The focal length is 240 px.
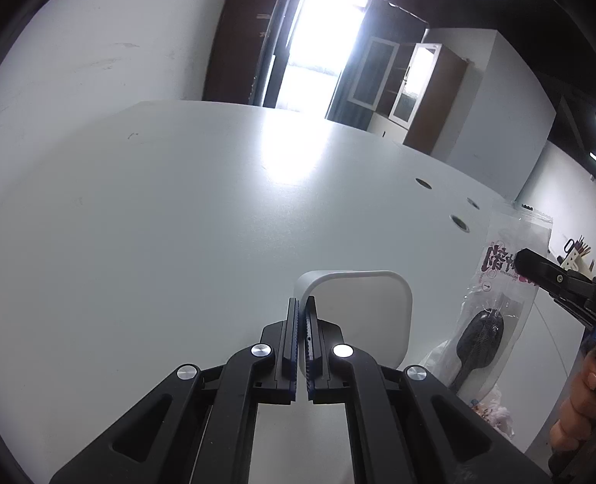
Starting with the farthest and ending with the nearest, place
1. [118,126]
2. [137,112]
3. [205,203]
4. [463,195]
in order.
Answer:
1. [463,195]
2. [137,112]
3. [118,126]
4. [205,203]

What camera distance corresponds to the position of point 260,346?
7.8 centimetres

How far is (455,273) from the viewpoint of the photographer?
335 mm

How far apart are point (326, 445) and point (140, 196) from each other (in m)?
0.368

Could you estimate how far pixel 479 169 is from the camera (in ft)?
6.391

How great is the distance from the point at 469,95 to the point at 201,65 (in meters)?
2.443

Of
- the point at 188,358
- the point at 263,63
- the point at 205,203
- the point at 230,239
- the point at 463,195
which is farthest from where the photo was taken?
the point at 263,63

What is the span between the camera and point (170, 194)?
0.301 meters

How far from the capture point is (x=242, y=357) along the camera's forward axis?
72 mm

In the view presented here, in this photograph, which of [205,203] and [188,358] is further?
[205,203]

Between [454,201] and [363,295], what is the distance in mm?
706

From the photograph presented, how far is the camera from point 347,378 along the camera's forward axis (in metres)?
0.067

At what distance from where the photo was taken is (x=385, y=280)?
0.389 feet

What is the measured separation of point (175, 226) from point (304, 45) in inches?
129.73

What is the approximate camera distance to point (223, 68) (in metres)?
1.611

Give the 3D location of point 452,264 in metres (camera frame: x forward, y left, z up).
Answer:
(0.353, -0.274, -0.039)

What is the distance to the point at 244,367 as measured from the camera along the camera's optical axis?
0.218 feet

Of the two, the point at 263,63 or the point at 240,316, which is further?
the point at 263,63

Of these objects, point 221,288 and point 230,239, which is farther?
point 230,239

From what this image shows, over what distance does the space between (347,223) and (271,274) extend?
16.1 cm

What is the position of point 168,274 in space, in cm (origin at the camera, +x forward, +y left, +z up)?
(20.9, 12.9, -3.1)

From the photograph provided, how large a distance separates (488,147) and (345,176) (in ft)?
8.110

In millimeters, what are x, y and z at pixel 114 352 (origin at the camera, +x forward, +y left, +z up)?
(134, 152, -89)
